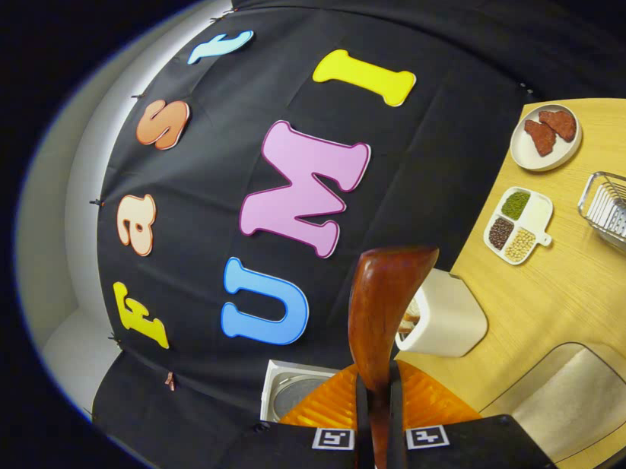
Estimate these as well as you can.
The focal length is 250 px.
Give the pixel coordinates of a plate.
column 546, row 136
Point to a small divided dish.
column 518, row 226
How far is the spot at pixel column 295, row 351 away from the spot at pixel column 300, row 223?
19.9 inches
